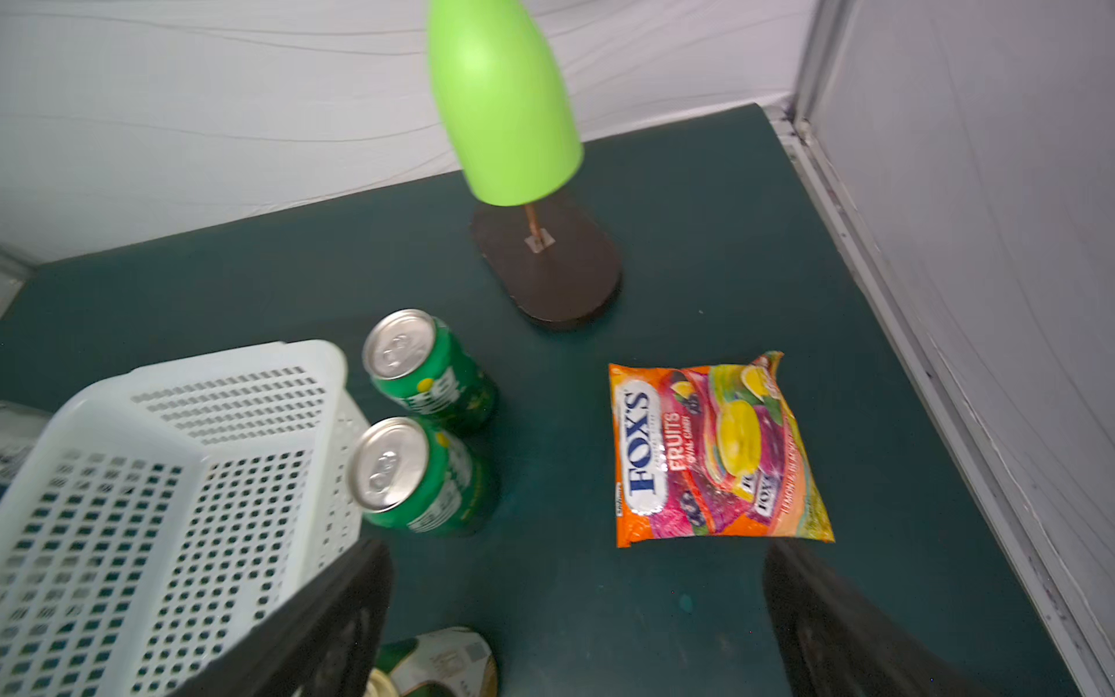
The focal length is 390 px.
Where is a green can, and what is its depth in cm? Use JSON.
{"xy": [420, 369], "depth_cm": 28.6}
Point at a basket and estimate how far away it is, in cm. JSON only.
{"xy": [176, 506], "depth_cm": 37.4}
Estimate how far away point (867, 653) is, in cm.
6.4
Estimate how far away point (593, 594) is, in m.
0.300
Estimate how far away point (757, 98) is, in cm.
51.9
